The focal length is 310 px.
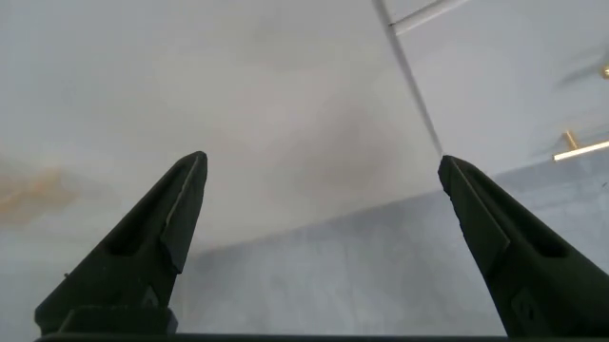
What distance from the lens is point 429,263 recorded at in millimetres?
664

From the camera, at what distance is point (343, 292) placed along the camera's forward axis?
0.745 metres

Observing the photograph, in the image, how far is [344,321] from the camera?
71.9cm

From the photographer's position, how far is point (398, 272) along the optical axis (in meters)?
0.693

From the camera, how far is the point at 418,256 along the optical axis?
68.1 centimetres

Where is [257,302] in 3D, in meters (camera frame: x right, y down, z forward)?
(-0.128, 0.366, 0.860)

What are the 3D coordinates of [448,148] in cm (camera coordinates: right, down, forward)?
(15.0, -2.4, 31.7)

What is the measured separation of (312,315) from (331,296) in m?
0.070

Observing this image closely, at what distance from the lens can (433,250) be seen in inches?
26.25

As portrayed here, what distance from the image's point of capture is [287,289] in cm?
82.4

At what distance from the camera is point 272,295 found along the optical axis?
842 mm

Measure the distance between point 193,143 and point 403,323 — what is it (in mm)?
602

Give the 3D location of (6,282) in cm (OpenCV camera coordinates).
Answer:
(-59.0, 22.0, 60.7)

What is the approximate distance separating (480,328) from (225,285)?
2.225 feet

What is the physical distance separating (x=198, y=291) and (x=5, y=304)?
18.23 inches

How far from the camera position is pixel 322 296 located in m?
0.768
